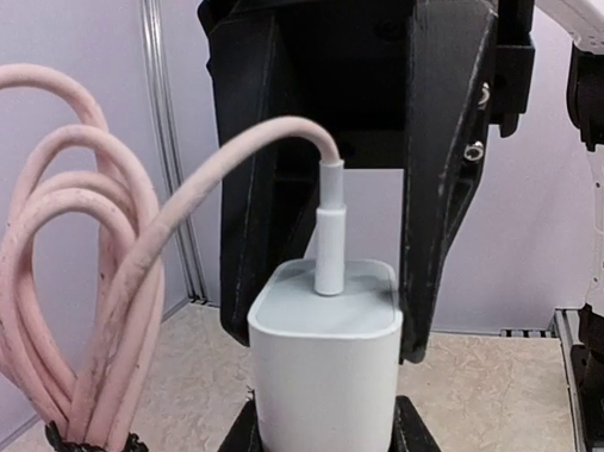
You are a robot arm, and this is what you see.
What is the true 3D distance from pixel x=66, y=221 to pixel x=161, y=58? approx 380 mm
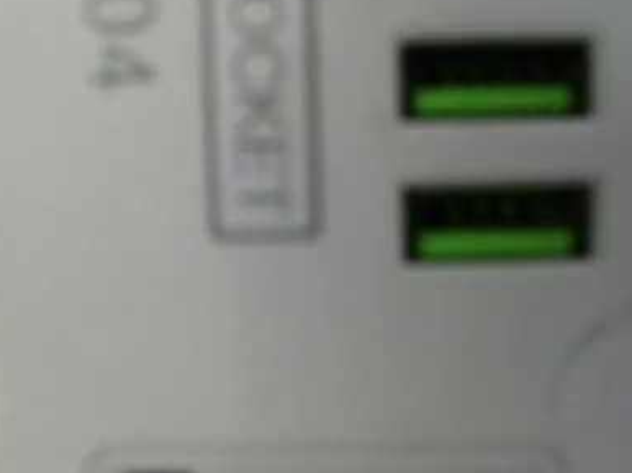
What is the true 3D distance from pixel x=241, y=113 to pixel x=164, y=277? approx 11 mm
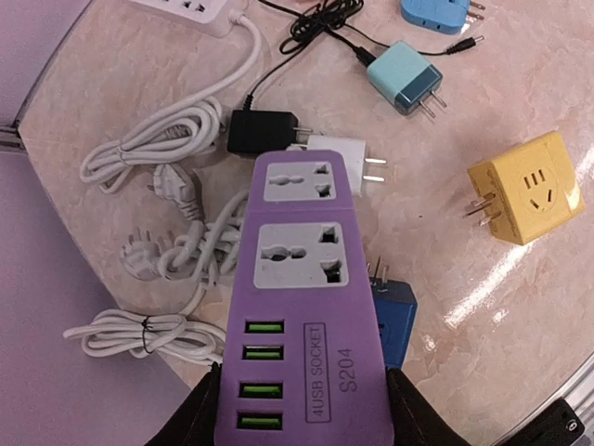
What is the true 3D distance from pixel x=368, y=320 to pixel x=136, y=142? approx 250 mm
